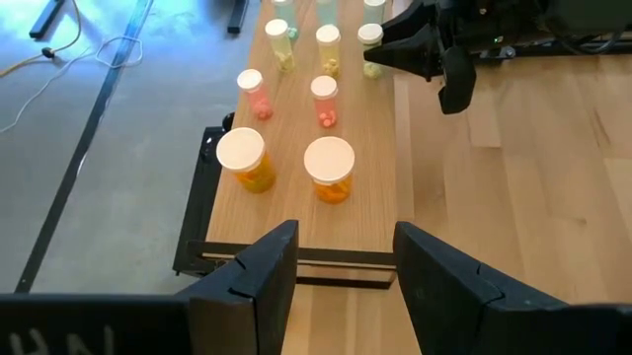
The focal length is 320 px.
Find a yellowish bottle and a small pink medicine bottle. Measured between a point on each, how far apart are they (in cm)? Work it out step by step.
Yellowish bottle: pixel (277, 29), depth: about 37.7 cm
Small pink medicine bottle: pixel (251, 78), depth: about 35.9 cm
Gap in the image plane: about 7.0 cm
Depth gap = 37.7 - 35.9 = 1.8 cm
Straight-line distance = sqrt(gap in the image plane^2 + depth gap^2) = sqrt(7.0^2 + 1.8^2) = 7.2 cm
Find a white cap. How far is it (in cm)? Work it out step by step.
Pixel: (330, 156)
Edges: (304, 160), (354, 160)
Size in the image = 354 - 304 = 50 px
True size: about 4.6 cm
Depth = focal length * true size / size in the image = 320 * 4.6 / 50 = 29.4 cm
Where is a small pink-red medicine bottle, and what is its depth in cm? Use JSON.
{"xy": [323, 84], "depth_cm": 34.3}
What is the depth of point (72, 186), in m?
1.52
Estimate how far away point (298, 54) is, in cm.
45.4
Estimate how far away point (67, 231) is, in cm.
141.3
